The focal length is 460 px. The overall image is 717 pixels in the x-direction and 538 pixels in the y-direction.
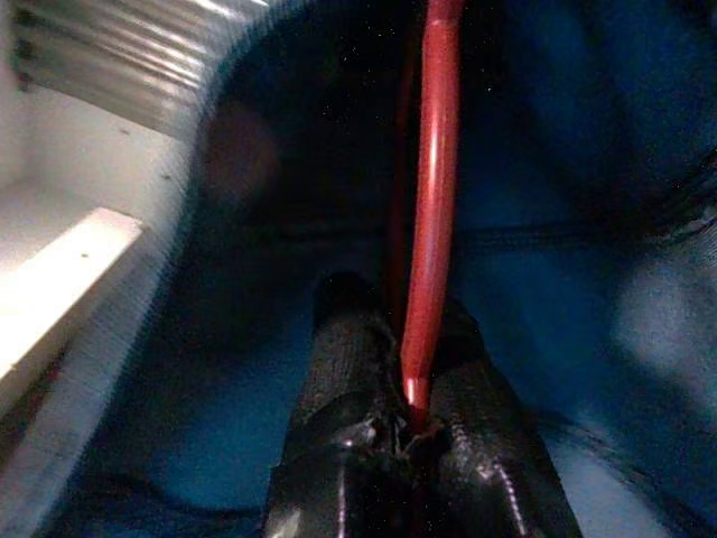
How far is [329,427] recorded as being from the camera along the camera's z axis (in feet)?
0.19

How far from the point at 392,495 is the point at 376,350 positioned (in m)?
0.02

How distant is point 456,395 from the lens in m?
0.06

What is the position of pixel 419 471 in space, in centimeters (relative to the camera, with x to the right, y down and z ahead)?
(0.8, 2.7, 5.9)

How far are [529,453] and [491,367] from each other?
0.54 inches

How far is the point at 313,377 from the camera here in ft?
0.21

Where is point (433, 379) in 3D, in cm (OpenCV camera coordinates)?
(1.1, 1.6, 6.5)

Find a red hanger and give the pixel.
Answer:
(431, 191)

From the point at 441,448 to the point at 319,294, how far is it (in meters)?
0.04

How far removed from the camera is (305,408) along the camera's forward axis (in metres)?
0.06

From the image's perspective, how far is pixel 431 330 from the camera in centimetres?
6.3

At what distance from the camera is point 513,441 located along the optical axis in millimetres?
56

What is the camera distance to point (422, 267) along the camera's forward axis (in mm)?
61

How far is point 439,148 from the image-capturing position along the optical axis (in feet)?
0.19
